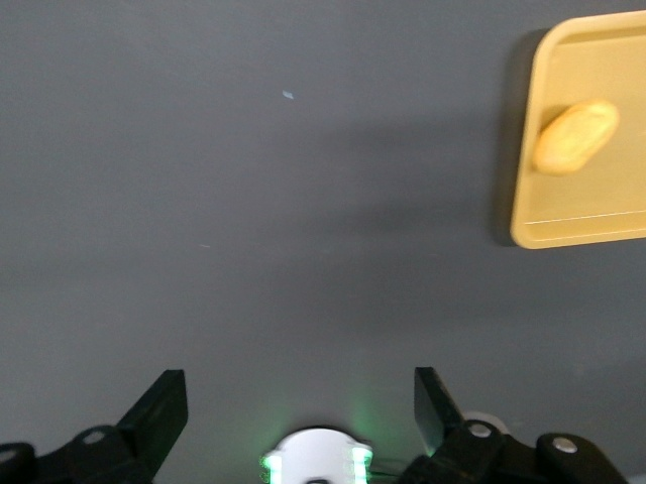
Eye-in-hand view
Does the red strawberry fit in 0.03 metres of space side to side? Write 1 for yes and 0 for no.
red strawberry not found
Give the pixel coordinates of the potato.
x=575, y=136
